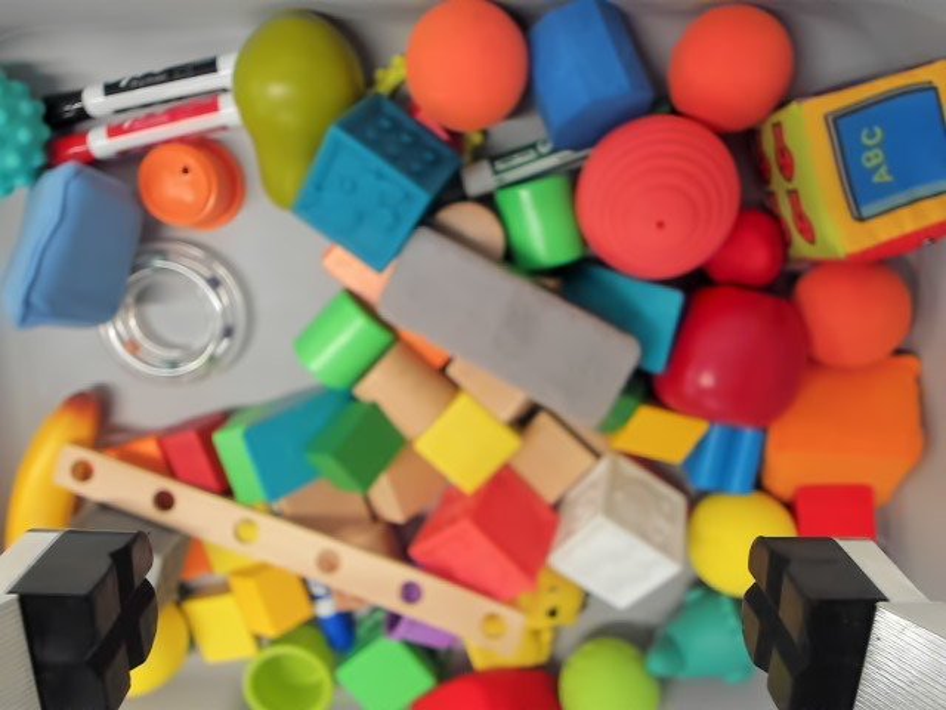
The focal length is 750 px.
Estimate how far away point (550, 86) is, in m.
0.363
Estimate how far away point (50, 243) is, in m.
0.355
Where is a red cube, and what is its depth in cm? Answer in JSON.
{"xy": [484, 540], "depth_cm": 40.8}
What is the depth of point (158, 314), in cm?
44.3
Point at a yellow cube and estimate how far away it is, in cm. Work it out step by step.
Pixel: (467, 443)
Opposite edges: (438, 417), (496, 469)
Size in the image = √((496 - 438)² + (469 - 417)²) = 78 px
Actual size ≈ 4.4 cm
Distance = focal length × actual size / size in the image = 750 × 4.4 / 78 = 42.3 cm
